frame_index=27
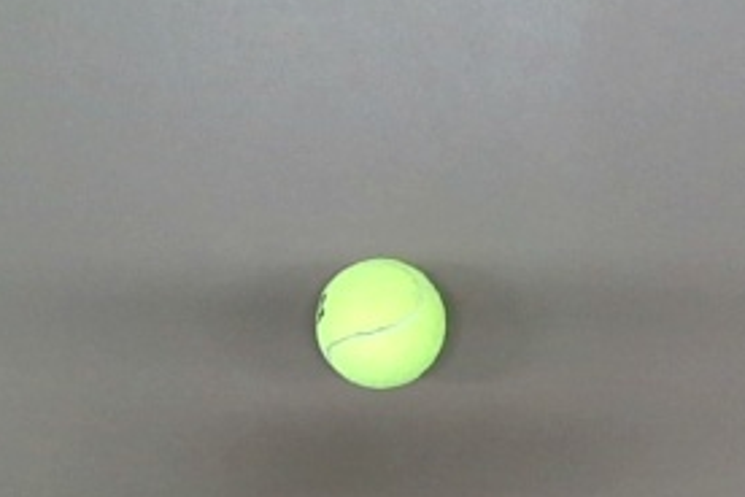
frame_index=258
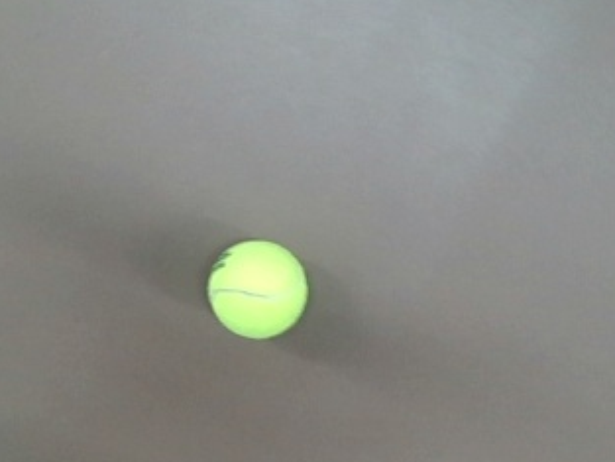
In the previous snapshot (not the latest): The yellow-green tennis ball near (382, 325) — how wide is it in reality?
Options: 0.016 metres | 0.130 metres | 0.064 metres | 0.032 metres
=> 0.064 metres
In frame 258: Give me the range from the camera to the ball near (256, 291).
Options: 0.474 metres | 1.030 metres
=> 0.474 metres
